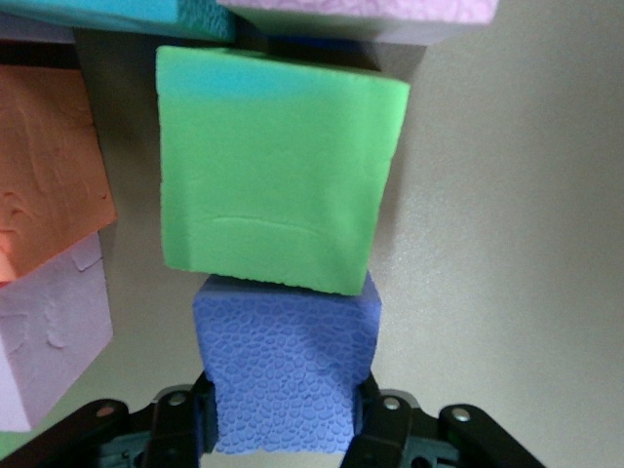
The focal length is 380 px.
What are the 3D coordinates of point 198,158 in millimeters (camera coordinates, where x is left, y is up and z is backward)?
(29, 20, -95)

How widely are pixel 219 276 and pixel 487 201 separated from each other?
0.112 meters

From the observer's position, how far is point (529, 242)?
16.3 centimetres

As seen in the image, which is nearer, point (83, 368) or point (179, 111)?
point (179, 111)

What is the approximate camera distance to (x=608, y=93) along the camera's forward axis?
138 mm

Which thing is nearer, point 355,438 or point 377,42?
point 355,438

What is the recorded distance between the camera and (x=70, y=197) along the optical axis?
5.39 inches

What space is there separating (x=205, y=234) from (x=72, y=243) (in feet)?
0.224

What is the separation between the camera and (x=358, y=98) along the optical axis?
0.285 ft

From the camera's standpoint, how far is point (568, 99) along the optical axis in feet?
0.459

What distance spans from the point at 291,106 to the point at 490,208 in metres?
0.107

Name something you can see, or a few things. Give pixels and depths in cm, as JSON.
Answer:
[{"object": "pale purple block", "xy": [49, 346], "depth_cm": 14.6}, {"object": "orange block", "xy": [49, 175], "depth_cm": 12.6}]

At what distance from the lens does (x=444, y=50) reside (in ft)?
0.443

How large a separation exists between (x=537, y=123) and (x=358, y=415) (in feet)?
0.416

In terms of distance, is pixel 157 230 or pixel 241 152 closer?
pixel 241 152

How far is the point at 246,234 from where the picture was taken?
10.4cm

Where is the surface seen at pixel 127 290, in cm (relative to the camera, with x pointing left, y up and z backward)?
(9.1, -2.5, -18.1)

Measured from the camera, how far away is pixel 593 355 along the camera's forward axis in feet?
0.607
